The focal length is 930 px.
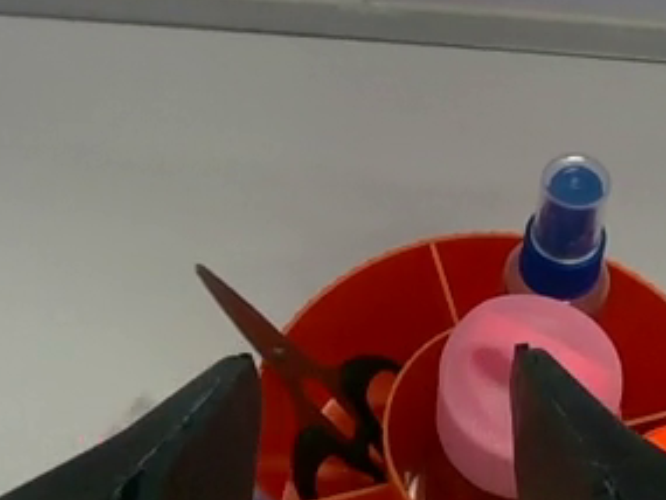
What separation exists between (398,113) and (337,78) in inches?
1.49

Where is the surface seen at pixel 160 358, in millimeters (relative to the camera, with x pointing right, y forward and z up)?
(-70, 383, -44)

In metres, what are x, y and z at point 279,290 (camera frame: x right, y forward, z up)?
(-0.022, 0.395, -0.017)

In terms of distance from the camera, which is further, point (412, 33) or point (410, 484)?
point (412, 33)

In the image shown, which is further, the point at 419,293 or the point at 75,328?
the point at 75,328

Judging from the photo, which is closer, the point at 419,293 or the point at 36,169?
the point at 419,293

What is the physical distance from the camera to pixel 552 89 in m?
0.444

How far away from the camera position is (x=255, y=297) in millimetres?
395

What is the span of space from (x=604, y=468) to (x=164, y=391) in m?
0.298

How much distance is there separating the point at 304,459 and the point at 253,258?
5.70 inches

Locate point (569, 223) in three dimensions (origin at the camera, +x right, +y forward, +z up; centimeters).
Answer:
(5.9, 22.5, 0.7)

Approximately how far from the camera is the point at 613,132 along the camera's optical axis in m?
0.426

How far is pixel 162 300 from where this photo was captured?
39.8cm

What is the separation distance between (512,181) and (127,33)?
0.706 feet

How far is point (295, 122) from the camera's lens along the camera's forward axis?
445mm

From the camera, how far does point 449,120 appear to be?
43.8cm

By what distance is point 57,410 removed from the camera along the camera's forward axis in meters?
0.375

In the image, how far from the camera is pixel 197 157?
17.24 inches

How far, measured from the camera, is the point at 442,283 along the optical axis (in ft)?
0.942

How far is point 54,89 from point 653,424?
339mm

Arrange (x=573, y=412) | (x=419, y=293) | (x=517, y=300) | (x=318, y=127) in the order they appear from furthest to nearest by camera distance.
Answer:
(x=318, y=127), (x=419, y=293), (x=517, y=300), (x=573, y=412)

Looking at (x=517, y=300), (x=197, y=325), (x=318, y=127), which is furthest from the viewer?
(x=318, y=127)

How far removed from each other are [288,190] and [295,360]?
0.158 metres
